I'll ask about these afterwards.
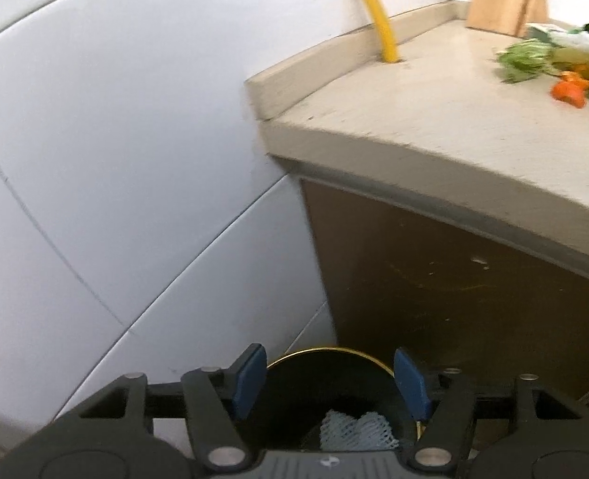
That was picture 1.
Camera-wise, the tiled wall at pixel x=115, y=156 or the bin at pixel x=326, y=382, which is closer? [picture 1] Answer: The tiled wall
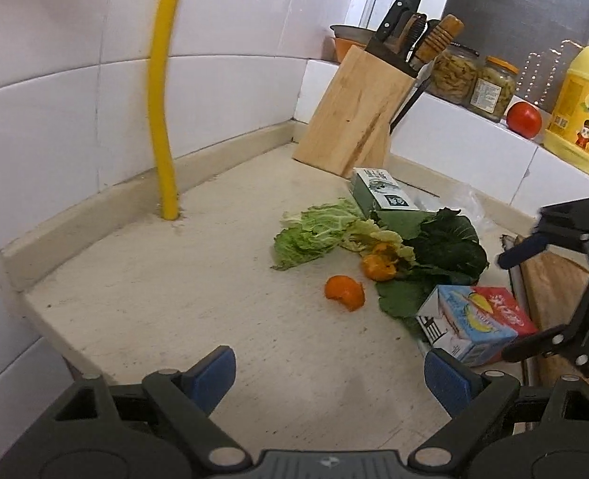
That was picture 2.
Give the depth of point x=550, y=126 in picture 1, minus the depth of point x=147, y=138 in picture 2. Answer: -12.2 centimeters
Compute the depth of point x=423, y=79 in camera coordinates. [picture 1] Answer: 31.6 centimeters
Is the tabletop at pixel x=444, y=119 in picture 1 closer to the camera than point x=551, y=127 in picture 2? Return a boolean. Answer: True
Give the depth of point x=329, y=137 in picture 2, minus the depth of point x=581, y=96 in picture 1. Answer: 30.9 centimeters
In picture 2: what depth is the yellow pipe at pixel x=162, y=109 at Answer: 32.1 centimeters
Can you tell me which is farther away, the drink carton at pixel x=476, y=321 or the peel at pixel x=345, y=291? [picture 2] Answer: The peel
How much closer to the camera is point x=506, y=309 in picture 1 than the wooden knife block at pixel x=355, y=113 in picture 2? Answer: 22.2 centimeters
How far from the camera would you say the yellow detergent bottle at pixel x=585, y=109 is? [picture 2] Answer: 41.2 centimeters
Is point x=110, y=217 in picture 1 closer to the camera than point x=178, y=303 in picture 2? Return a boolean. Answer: True
